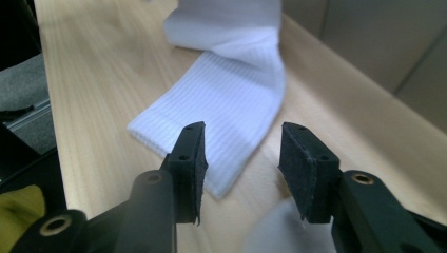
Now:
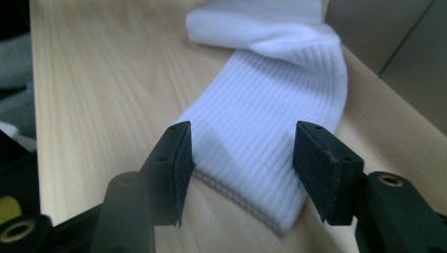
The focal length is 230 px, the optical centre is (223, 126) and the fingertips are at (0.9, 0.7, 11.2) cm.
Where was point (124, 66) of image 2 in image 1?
[119, 59]
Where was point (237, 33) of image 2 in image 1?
[202, 37]
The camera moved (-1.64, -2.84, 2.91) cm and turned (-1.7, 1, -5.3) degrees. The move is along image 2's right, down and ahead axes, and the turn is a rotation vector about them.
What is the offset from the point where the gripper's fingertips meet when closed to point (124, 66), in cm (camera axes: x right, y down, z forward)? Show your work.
Same point in image 1: (119, 59)
Lens distortion: small
Without the rotation = (119, 59) rotated by (1.7, -1, 5.3) degrees = (120, 41)
Shift in y = 41 - 66 = -25 px
Pixels from centre = 41 - 126 = -85 px
Depth = (focal length * move down - pixels from centre * move ahead) / shift = (230 * (-2.84) - (-85) * 2.91) / (-25) = (-653.2 - (-247.35)) / (-25) = -405.85 / (-25) = 16.2 cm
Right of the camera = (x - centre x) * depth / focal length = (124 - 223) * 16.2 / 230 = -7.0 cm
Down from the camera = (y - centre y) * depth / focal length = (66 - 126) * 16.2 / 230 = -4.2 cm
Offset = (right, down, depth) - fingertips = (-7.0, -4.2, 16.2) - (0.9, 0.7, 11.2) = (-7.9, -4.9, 5.0) cm
Between the fingers? no
